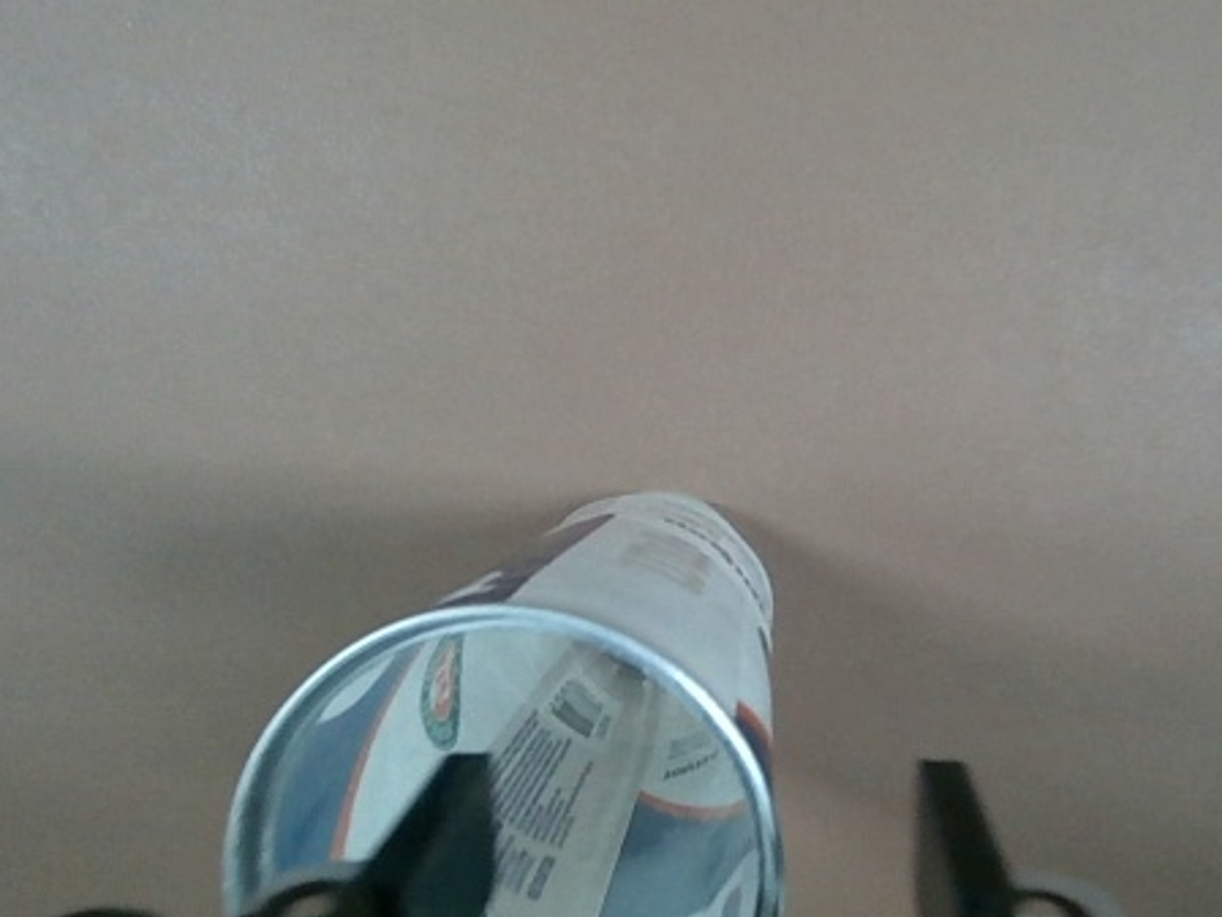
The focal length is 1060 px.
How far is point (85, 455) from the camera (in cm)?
34.9
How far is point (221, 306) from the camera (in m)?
0.347
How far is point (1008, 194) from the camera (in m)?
0.348
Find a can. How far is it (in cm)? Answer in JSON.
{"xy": [662, 836], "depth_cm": 21.0}
